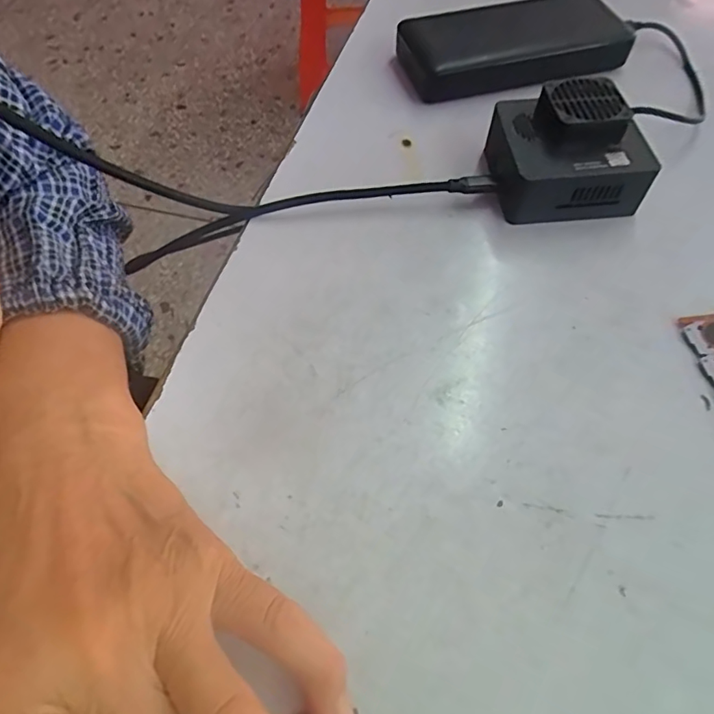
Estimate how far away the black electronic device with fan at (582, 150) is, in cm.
29.9
